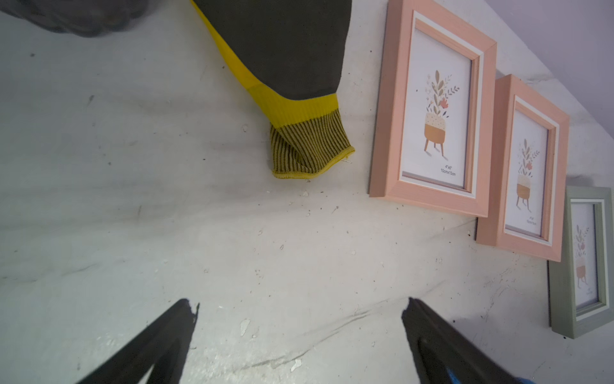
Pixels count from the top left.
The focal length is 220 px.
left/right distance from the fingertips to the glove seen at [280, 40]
left by 1.7 centimeters
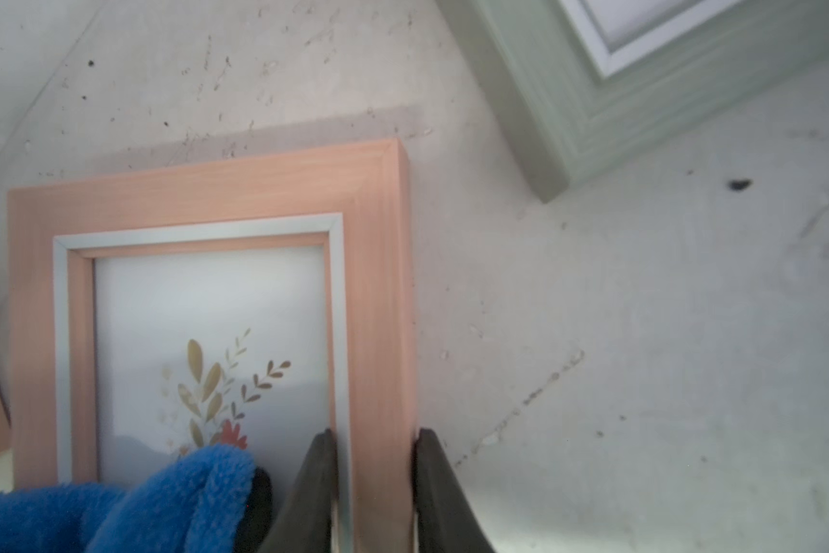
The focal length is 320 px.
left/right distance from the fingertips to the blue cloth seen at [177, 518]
left by 5.9 centimeters
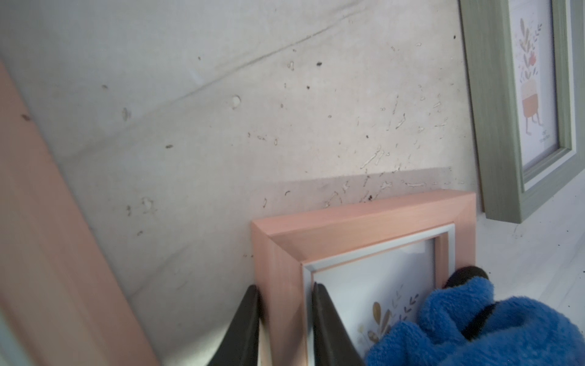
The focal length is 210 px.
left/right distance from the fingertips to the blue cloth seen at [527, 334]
right by 10.9 centimeters
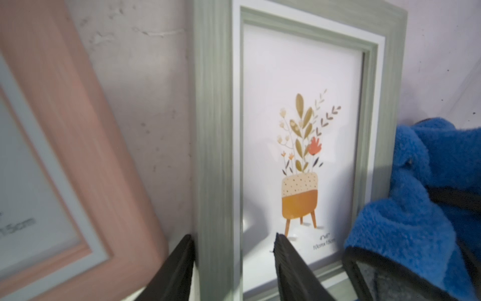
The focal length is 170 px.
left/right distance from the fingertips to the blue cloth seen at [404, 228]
right by 9.7 centimeters
